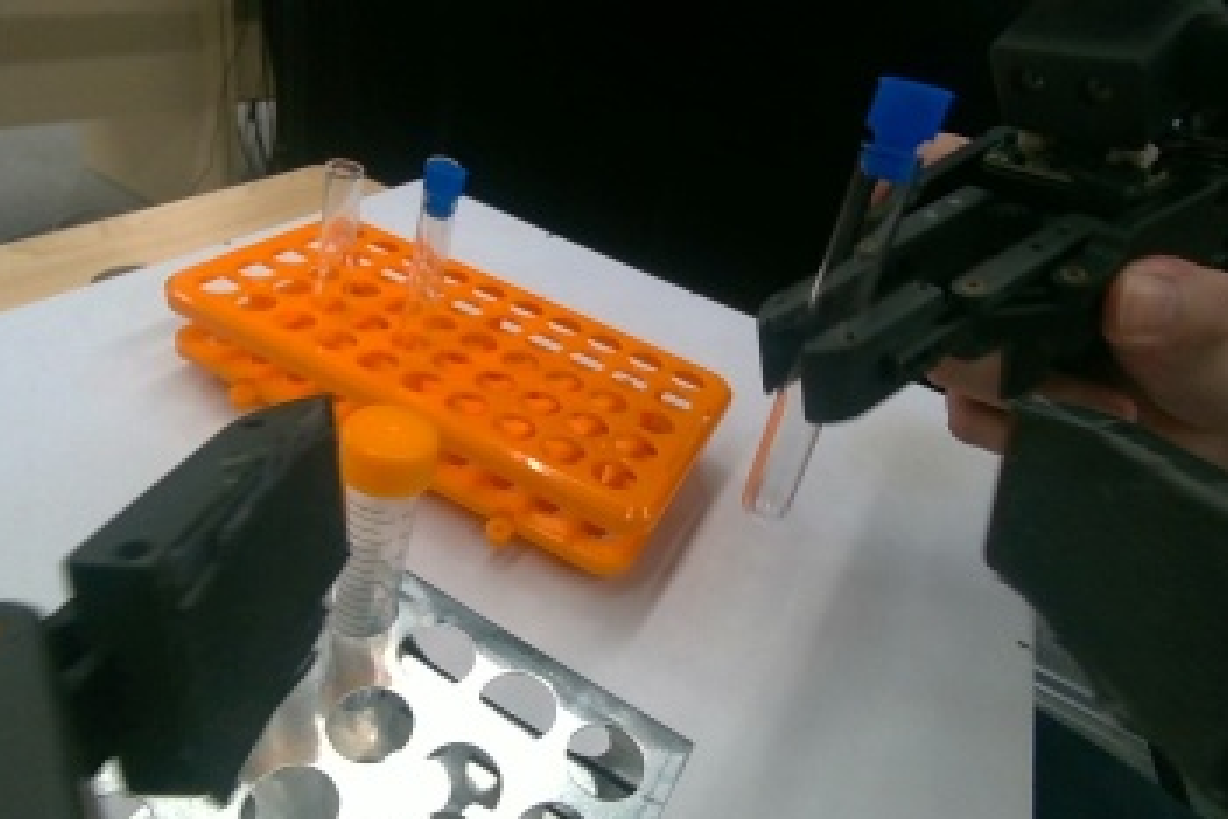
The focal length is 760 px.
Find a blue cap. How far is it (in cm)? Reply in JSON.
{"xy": [911, 106], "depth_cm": 16.5}
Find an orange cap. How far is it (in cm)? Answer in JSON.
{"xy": [390, 435], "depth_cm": 16.2}
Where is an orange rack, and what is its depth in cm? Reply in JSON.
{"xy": [575, 414], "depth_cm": 32.3}
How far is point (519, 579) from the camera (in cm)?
30.6
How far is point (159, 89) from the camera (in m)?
1.56
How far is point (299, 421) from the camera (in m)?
0.09
